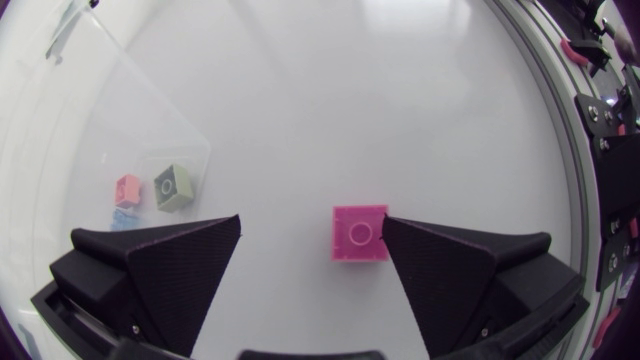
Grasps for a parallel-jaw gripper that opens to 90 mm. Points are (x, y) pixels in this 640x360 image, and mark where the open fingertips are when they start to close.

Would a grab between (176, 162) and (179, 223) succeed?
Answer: Yes

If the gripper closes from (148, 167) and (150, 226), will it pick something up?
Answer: No

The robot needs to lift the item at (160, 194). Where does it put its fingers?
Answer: [[175, 159], [181, 227]]

